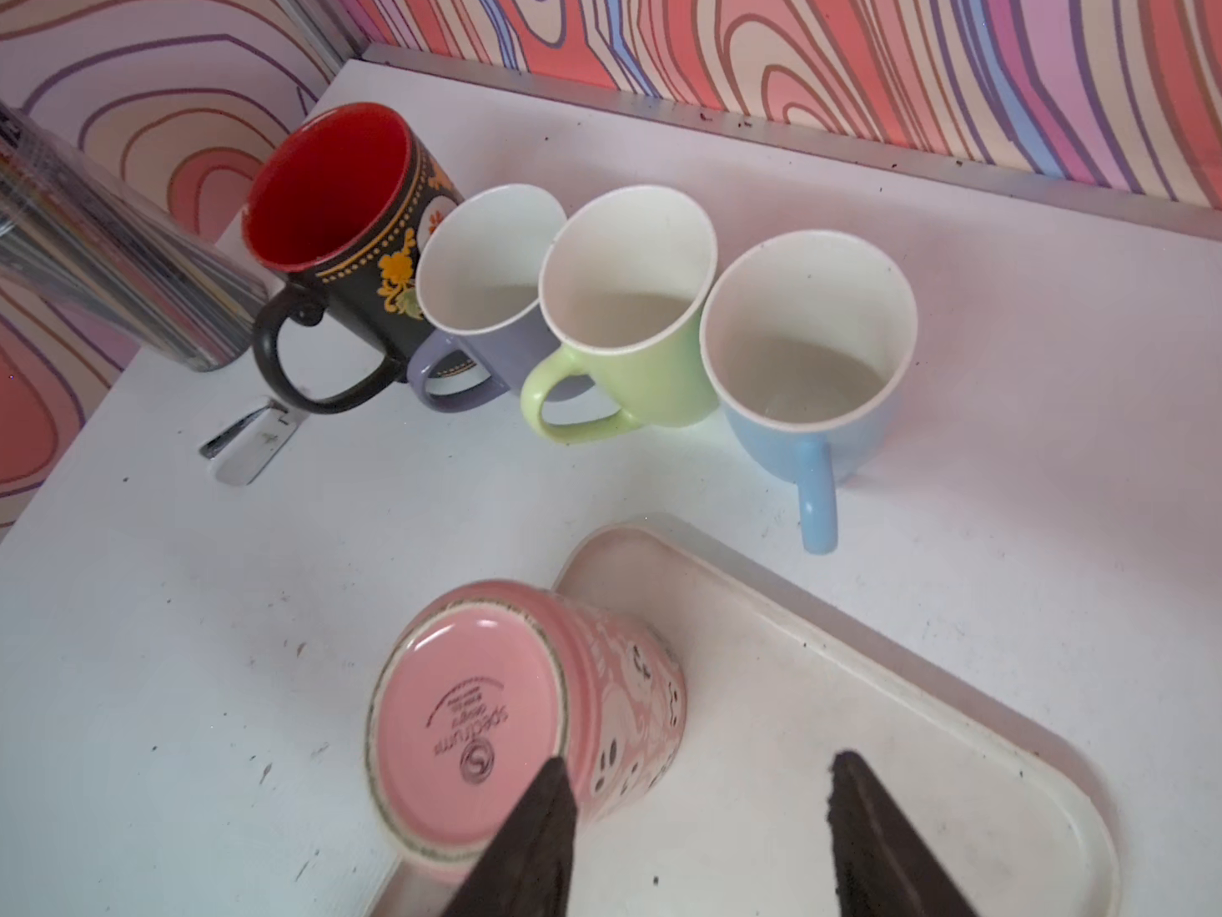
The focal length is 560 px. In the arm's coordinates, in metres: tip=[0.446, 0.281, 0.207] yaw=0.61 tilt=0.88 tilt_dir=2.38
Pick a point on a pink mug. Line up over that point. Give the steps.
Pink mug: at (520, 674)
Spot straight below the gripper: (776, 739)
Gap right in the picture ≈ -0.071 m
Gap up in the picture ≈ 0.022 m
Picture right, in the arm's axes = (cos(yaw), sin(yaw)) = (cos(0.61), sin(0.61)) = (0.820, 0.573)
Picture up, in the arm's axes = (-sin(yaw), cos(yaw)) = (-0.573, 0.820)
Move = gap right × picture right + gap up × picture up = -0.071 × (0.820, 0.573) + 0.022 × (-0.573, 0.820) = (-0.071, -0.023) m
New position = tip + move = (0.446, 0.281) + (-0.071, -0.023) = (0.375, 0.258) m
Length of the move = √((-0.071)² + (-0.023)²) = 0.075 m
Lined up before moving (within 0.02 m)? 0.075 ≥ 0.02, so no
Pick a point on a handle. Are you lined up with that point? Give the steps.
Handle: at (299, 303)
Spot straight below the gripper: (776, 739)
Gap right in the picture ≈ -0.226 m
Gap up in the picture ≈ 0.196 m
Picture right, in the arm's axes = (cos(yaw), sin(yaw)) = (cos(0.61), sin(0.61)) = (0.820, 0.573)
Picture up, in the arm's axes = (-sin(yaw), cos(yaw)) = (-0.573, 0.820)
Move = gap right × picture right + gap up × picture up = -0.226 × (0.820, 0.573) + 0.196 × (-0.573, 0.820) = (-0.298, 0.031) m
New position = tip + move = (0.446, 0.281) + (-0.298, 0.031) = (0.148, 0.312) m
Length of the move = √((-0.298)² + 0.031²) = 0.300 m
Lined up (within 0.02 m)? 0.300 ≥ 0.02, so no
